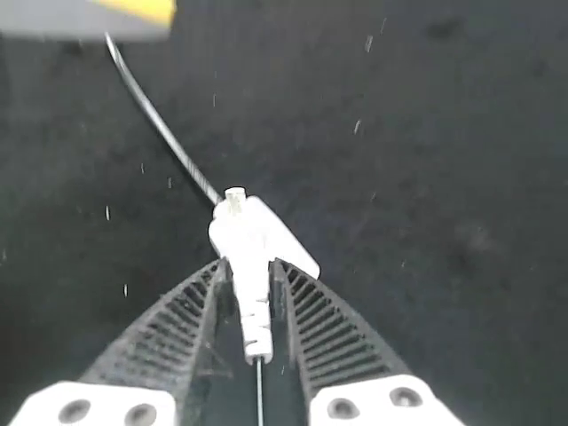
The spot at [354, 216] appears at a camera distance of 200 mm.
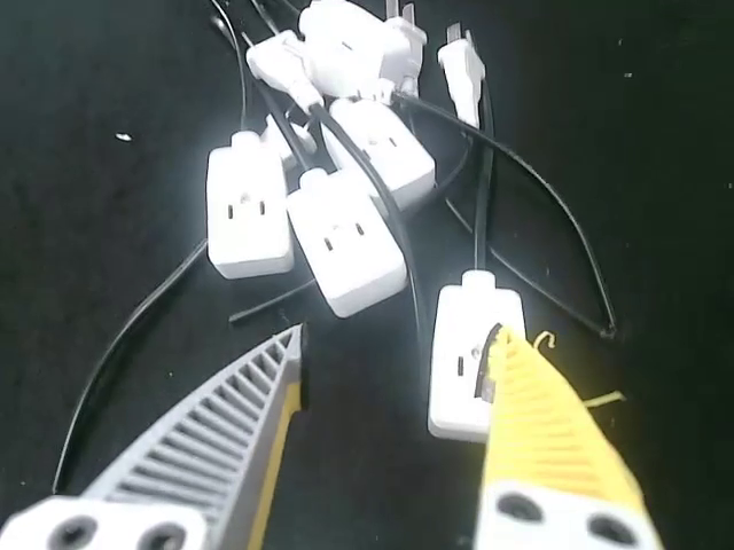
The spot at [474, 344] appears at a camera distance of 168 mm.
